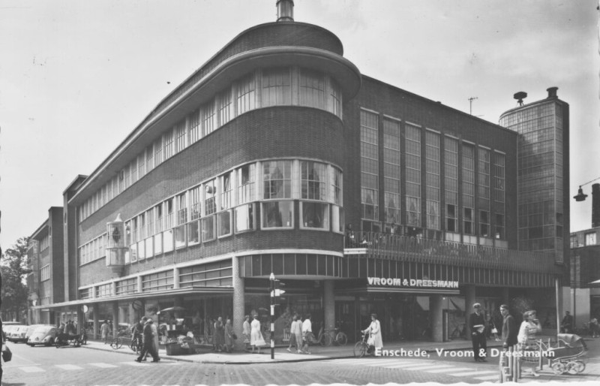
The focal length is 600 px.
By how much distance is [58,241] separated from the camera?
76.8 meters

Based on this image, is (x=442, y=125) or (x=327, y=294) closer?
(x=327, y=294)

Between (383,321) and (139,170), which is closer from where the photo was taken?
(383,321)

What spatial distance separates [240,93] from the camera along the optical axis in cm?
3125

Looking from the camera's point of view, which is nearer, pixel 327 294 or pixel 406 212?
pixel 327 294

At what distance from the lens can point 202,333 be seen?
1321 inches

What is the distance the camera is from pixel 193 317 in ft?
113

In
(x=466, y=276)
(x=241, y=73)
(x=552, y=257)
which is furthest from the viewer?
(x=552, y=257)

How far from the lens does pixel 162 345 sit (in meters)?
33.6

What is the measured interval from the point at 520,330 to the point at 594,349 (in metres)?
12.2

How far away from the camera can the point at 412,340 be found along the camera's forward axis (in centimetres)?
3572

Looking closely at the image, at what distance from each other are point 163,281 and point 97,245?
853 inches

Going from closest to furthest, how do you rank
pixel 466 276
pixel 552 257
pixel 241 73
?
pixel 241 73, pixel 466 276, pixel 552 257

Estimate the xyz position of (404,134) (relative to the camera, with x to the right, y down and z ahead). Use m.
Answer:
(6.97, -3.87, 39.84)

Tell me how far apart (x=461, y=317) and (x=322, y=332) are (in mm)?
12035

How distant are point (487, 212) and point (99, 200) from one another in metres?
37.6

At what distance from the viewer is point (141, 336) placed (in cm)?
2936

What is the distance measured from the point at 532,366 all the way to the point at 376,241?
52.1 feet

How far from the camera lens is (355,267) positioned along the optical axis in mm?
30750

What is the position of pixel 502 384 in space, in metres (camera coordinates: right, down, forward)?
(2.97, 2.80, 8.75)

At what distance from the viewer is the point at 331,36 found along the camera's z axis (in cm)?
2950

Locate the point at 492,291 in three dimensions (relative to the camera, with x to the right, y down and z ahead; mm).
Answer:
(13767, 7058, 42781)

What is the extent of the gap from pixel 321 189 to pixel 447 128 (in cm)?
1697
